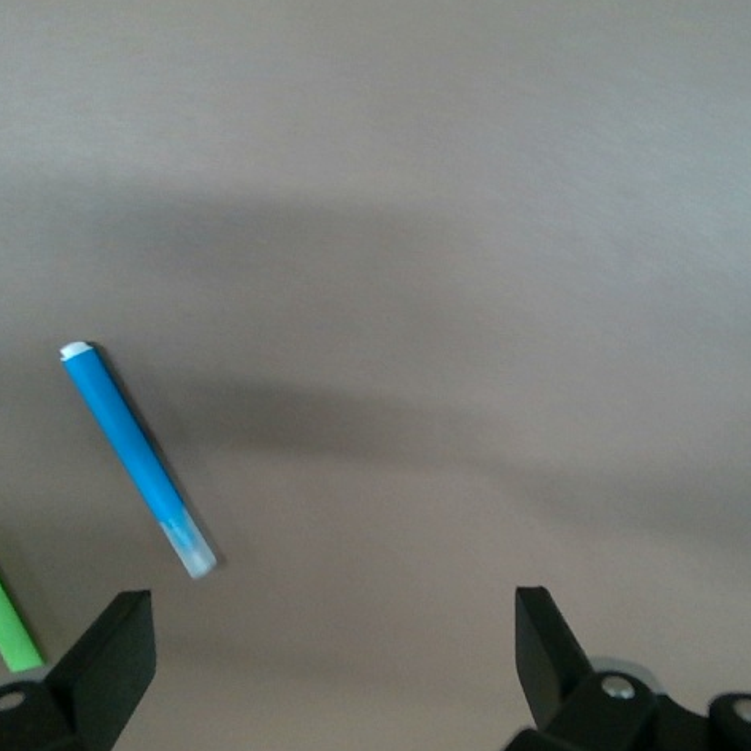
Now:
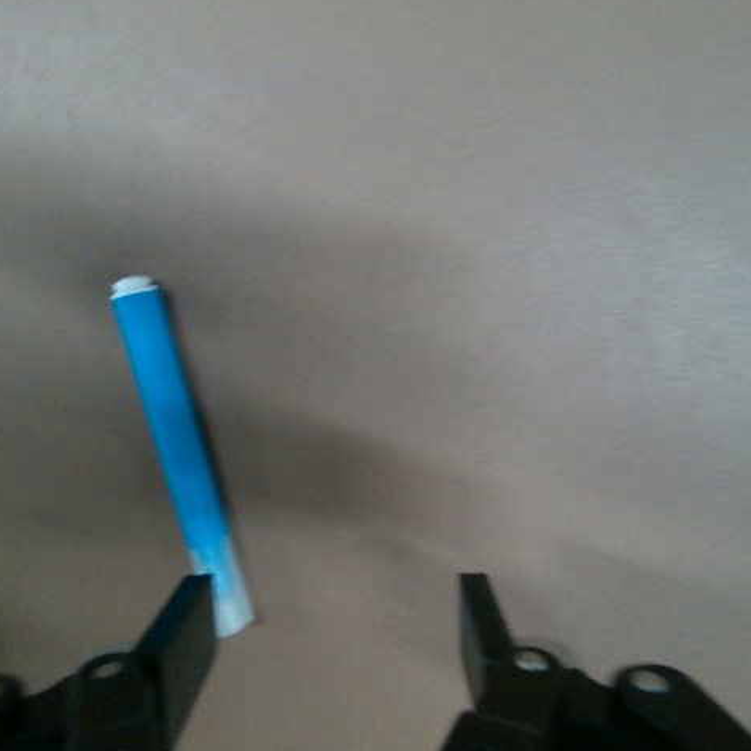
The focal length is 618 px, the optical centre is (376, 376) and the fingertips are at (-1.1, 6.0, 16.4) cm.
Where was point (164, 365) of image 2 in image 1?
[111, 399]
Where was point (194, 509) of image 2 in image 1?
[155, 494]
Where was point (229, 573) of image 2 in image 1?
[191, 532]
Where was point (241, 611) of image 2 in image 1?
[206, 557]
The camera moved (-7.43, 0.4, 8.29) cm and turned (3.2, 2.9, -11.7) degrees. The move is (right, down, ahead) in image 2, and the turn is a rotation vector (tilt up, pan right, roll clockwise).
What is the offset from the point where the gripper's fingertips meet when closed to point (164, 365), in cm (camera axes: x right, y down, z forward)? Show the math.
Match in image 1: (111, 399)
Lens distortion: small
With the camera's turn undone = (111, 399) rotated by (-3.2, -2.9, 11.7) degrees = (70, 375)
Parallax in x = 70 - 164 = -94 px
Pixels from centre = 70 - 376 = -306 px
Depth = (focal length · move right - pixels from centre · move ahead) / parallax = (618 · (-7.43) - (-306) · 8.29) / (-94) = (-4591.74 - (-2536.74)) / (-94) = -2055 / (-94) = 21.9 cm
Right of the camera = (x - centre x) · depth / focal length = (164 - 376) · 21.9 / 618 = -7.5 cm
Down from the camera = (y - centre y) · depth / focal length = (365 - 376) · 21.9 / 618 = -0.4 cm
Offset = (right, down, depth) - fingertips = (-7.5, -0.4, 21.9) - (-1.1, 6.0, 16.4) = (-6.4, -6.4, 5.5) cm
Between the fingers? no
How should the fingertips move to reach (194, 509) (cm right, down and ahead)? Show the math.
Match in image 1: (155, 494)
Lens distortion: small
With the camera's turn undone = (155, 494) rotated by (-3.2, -2.9, 11.7) degrees = (93, 481)
Parallax in x = 93 - 194 = -101 px
Pixels from centre = 93 - 376 = -283 px
Depth = (focal length · move right - pixels from centre · move ahead) / parallax = (618 · (-7.43) - (-283) · 8.29) / (-101) = (-4591.74 - (-2346.07)) / (-101) = -2245.67 / (-101) = 22.2 cm
Right of the camera = (x - centre x) · depth / focal length = (194 - 376) · 22.2 / 618 = -6.5 cm
Down from the camera = (y - centre y) · depth / focal length = (509 - 376) · 22.2 / 618 = 4.8 cm
Offset = (right, down, depth) - fingertips = (-6.5, 4.8, 22.2) - (-1.1, 6.0, 16.4) = (-5.4, -1.2, 5.8) cm
Between the fingers? no
